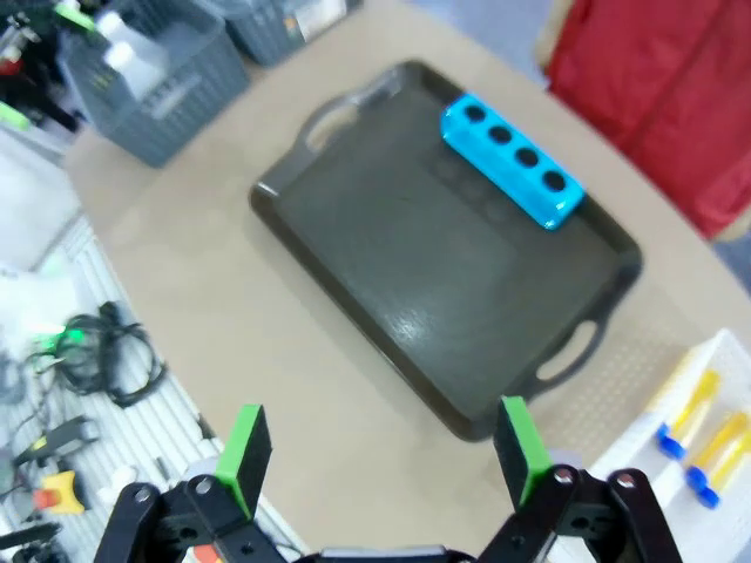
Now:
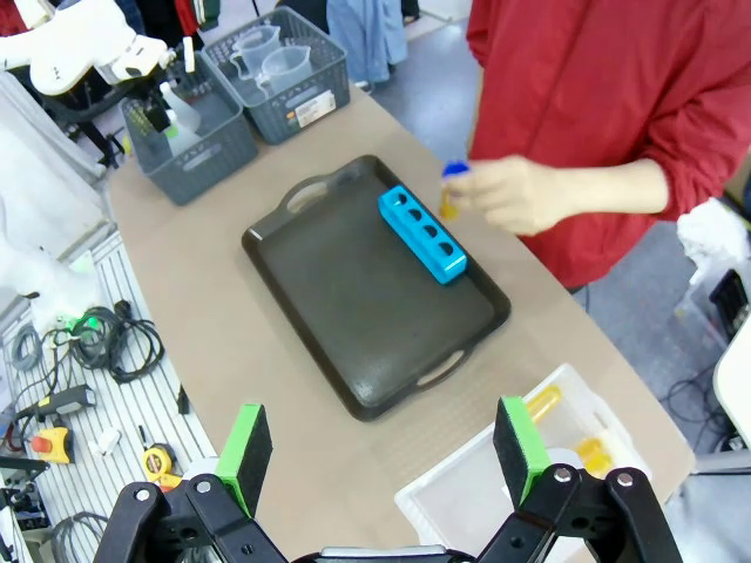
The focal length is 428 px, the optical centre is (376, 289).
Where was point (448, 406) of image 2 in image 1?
[579, 399]
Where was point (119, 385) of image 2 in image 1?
[123, 410]
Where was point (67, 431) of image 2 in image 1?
[74, 474]
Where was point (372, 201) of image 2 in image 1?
[426, 122]
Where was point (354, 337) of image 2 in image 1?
[439, 320]
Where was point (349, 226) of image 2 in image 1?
[400, 160]
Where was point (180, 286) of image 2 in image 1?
[173, 278]
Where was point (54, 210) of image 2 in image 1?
[28, 204]
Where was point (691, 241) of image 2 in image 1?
hidden
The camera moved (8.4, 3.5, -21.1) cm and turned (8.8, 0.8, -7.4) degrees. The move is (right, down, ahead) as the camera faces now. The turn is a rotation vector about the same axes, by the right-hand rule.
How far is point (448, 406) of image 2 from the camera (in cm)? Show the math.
In image 1: (579, 399)
Lens distortion: too large to triangulate
Estimated depth ≈ 59.7 cm
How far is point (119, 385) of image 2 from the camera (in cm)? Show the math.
In image 1: (123, 410)
Lens distortion: too large to triangulate
Estimated depth ≈ 80.6 cm
